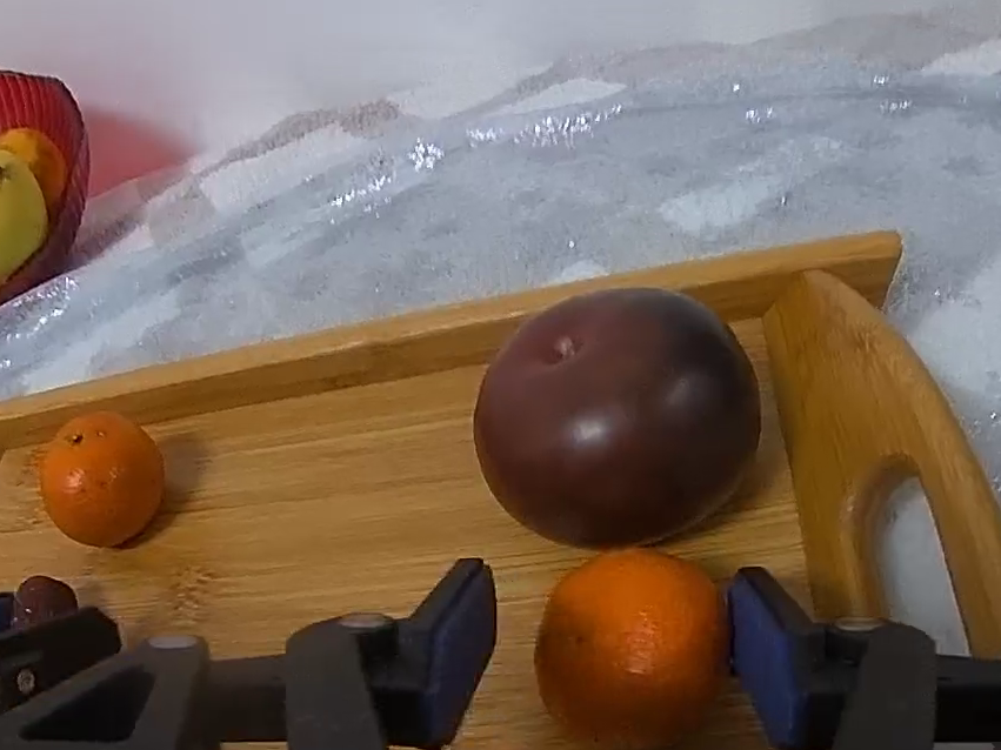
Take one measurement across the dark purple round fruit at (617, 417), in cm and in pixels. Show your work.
Real span ~ 6.5 cm
Opposite edges: (476, 441), (759, 394)
Apparent span = sqrt((759 - 476)**2 + (441 - 394)**2) = 287 px
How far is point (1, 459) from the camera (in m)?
0.292
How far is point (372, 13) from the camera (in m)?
0.516
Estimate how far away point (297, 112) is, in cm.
56.0
